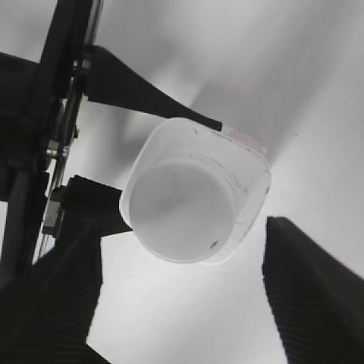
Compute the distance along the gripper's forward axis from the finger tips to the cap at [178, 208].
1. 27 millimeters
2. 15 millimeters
2
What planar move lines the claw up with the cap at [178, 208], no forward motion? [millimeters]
Left: 1 millimeter, up: 6 millimeters.
